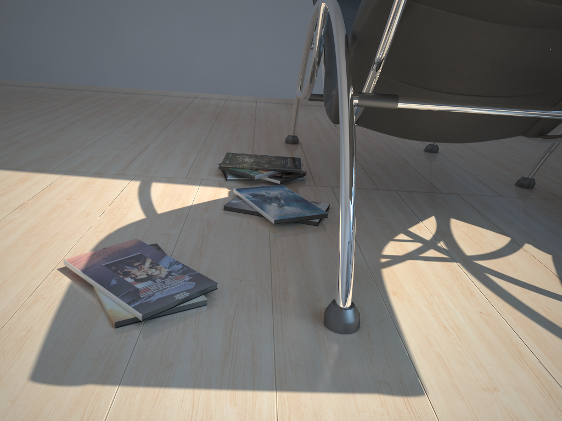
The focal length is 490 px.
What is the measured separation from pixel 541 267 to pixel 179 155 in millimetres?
1501

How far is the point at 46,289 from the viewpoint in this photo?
40.5 inches

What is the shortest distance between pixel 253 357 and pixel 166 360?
15cm

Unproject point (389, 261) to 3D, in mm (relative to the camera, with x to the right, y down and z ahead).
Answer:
(286, 134, 1285)

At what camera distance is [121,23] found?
3.79 metres

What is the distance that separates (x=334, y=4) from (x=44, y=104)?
8.34ft

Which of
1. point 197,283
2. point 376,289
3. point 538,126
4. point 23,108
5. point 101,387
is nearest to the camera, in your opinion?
point 101,387

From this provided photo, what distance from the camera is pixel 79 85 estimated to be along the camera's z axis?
3.94m

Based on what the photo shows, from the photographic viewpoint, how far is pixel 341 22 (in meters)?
1.21

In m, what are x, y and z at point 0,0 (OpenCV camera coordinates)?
(-2.13, -1.60, 3.70)

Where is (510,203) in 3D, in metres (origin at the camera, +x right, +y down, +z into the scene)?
(0.88, -0.03, 1.85)

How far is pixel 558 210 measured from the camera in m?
1.81

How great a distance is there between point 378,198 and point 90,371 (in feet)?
4.08

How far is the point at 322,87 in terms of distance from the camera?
158 inches

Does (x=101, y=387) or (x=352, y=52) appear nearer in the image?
(x=101, y=387)

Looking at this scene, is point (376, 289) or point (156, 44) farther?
point (156, 44)

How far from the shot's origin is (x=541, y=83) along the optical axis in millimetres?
1251

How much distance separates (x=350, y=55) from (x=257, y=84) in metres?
2.87

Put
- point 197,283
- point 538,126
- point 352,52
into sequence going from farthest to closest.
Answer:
point 538,126
point 352,52
point 197,283

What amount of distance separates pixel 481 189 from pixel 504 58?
3.16 feet

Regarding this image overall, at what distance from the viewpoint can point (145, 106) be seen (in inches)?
135

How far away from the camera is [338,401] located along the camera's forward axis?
2.54 feet

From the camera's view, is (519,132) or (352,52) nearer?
(352,52)
